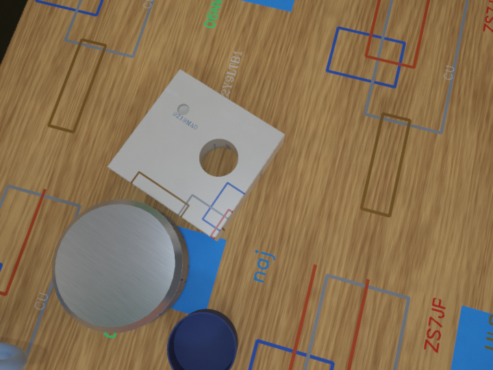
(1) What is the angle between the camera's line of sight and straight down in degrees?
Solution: 11
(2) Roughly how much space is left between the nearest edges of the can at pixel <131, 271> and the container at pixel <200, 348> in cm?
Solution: 1.1
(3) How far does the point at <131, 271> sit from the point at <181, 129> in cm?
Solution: 10.3
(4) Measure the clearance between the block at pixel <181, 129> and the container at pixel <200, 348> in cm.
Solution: 4.7
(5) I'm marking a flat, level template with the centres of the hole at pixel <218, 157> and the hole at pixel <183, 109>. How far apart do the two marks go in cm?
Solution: 4.4
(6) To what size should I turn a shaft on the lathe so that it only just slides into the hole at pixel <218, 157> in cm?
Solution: 2.7
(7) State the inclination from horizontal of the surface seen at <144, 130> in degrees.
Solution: 0
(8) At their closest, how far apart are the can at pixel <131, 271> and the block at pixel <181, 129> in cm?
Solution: 0.5
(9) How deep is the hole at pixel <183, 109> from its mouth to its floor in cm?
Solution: 0.3
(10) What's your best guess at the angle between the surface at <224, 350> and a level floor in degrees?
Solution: 0
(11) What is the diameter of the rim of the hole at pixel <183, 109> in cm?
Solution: 0.9
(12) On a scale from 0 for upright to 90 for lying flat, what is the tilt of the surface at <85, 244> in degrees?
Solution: 90
